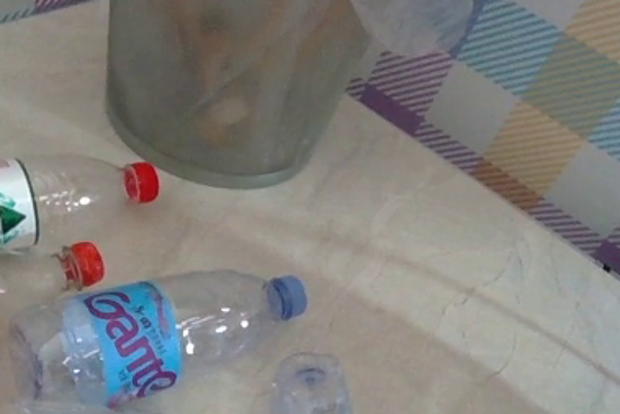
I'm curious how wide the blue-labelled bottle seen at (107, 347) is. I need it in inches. 2.6 in
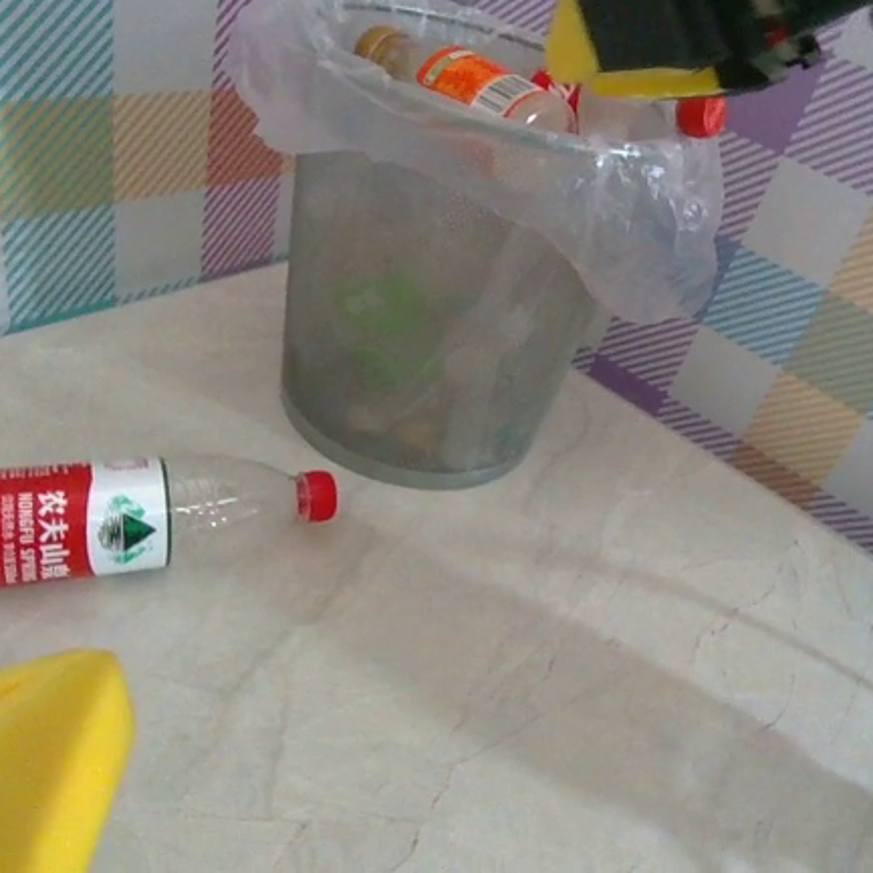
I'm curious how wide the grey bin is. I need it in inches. 8.2 in
